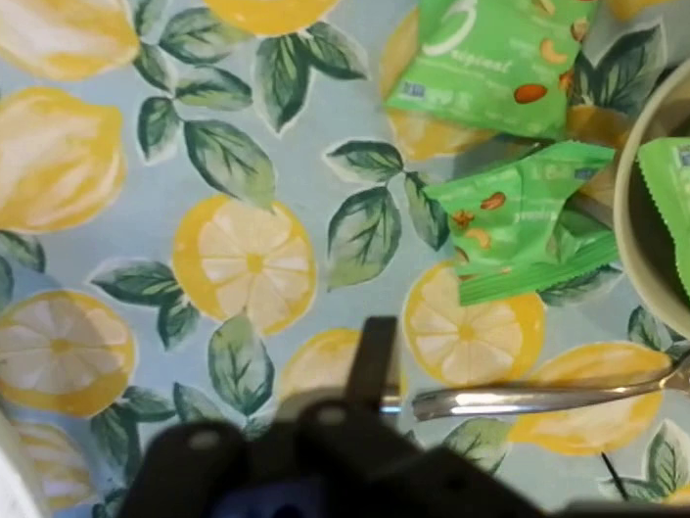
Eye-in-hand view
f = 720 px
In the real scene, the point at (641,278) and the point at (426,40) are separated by 13.8 cm, point to point.
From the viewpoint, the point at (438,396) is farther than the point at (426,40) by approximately 7.9 cm.
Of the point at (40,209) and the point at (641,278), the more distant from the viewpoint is the point at (40,209).
